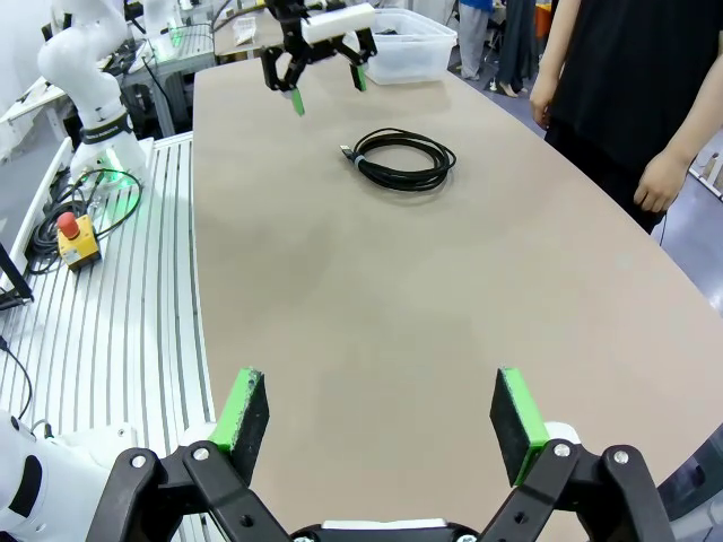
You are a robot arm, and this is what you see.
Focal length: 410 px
the spot at pixel <398, 505> range from camera (centimeters): 28.5
the spot at pixel <671, 303> → the spot at pixel <141, 112> length (centimeters): 302.6
the spot at pixel <604, 120> ↔ the spot at pixel <206, 302> distance (centimeters): 82.3
est. distance the spot at pixel <473, 75> to the spot at pixel <200, 78> (centimeters): 286.5
proximity winner the spot at pixel <473, 75> vs the spot at pixel <141, 112>: spot at pixel <141, 112>
the spot at pixel <604, 120> depth from viewpoint (centimeters): 70.8
the spot at pixel <200, 78> depth (centimeters): 90.6
the spot at pixel <671, 303> depth from viewpoint (centimeters): 41.1
